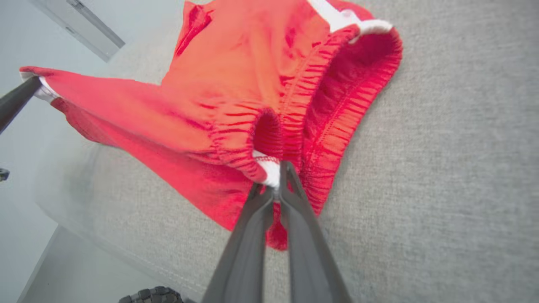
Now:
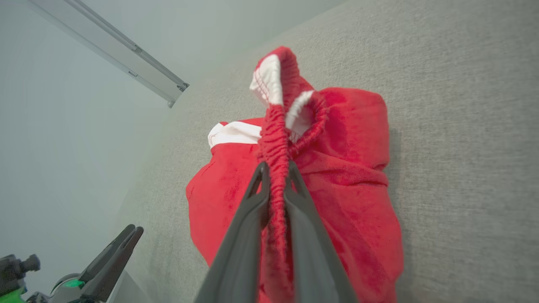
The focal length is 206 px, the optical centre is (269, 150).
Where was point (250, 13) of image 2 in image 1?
out of view
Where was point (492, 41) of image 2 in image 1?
out of view
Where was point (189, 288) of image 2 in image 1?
[115, 184]
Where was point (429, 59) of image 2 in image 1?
out of view
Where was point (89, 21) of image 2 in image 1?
out of view
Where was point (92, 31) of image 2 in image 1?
out of view
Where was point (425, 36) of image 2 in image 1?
out of view
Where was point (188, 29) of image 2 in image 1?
out of view
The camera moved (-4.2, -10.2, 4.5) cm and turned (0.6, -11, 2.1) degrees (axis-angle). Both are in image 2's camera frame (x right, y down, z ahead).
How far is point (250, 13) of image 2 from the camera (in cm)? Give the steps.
Same point in image 1: out of view, so can't triangulate
Estimated depth ≈ 62.2 cm
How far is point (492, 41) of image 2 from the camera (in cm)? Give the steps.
Same point in image 1: out of view, so can't triangulate
Estimated depth ≈ 13.6 cm
